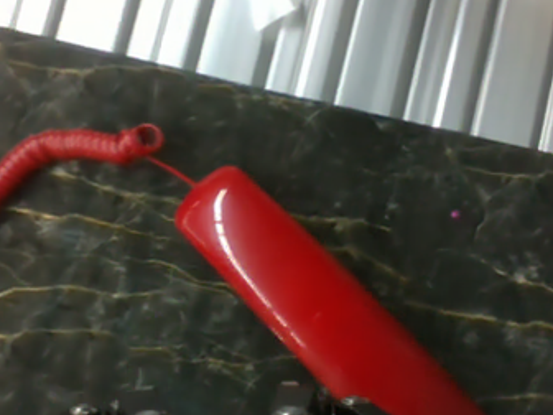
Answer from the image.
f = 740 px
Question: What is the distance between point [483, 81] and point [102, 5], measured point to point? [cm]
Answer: 21.7 centimeters

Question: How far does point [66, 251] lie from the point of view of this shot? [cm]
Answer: 39.0 centimeters

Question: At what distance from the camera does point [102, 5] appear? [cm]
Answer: 40.6 centimeters

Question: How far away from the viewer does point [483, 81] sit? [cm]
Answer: 42.5 centimeters

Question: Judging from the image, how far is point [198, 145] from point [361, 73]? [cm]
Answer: 10.0 centimeters

